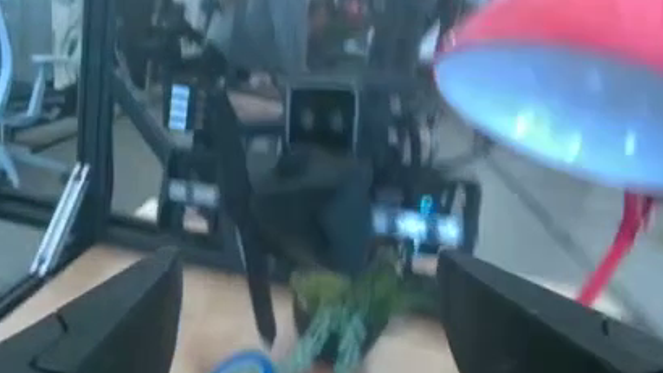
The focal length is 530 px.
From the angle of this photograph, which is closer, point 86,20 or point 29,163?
point 86,20

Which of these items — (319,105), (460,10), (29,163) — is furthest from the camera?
(29,163)

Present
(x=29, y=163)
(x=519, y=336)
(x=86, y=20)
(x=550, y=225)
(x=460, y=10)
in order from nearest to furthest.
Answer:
1. (x=519, y=336)
2. (x=460, y=10)
3. (x=86, y=20)
4. (x=29, y=163)
5. (x=550, y=225)

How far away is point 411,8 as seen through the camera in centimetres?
50.2

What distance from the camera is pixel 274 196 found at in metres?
0.241

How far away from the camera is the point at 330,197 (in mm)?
271

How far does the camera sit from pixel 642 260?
3755mm

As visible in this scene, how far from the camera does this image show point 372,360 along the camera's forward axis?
582mm

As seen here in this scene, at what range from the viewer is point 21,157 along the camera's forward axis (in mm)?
2799

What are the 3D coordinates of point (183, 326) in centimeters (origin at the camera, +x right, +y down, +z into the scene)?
(-16.3, 15.5, 56.1)

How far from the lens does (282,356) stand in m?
0.547

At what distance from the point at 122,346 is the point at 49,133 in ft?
11.855

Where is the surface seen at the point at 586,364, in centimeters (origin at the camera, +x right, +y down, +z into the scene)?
(3.1, 2.2, 6.8)

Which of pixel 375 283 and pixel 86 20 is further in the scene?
pixel 86 20

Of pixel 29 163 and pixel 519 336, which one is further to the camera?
pixel 29 163

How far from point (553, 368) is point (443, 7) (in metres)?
0.483

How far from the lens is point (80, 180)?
25.56 inches

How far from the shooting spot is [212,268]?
69.8 cm

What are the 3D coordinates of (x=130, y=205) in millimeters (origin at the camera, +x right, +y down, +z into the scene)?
(-328, 31, 823)

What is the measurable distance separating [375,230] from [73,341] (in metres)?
0.233

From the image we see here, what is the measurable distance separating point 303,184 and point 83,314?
0.189 metres

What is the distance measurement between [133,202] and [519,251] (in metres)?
2.996

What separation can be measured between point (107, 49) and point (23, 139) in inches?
113.37
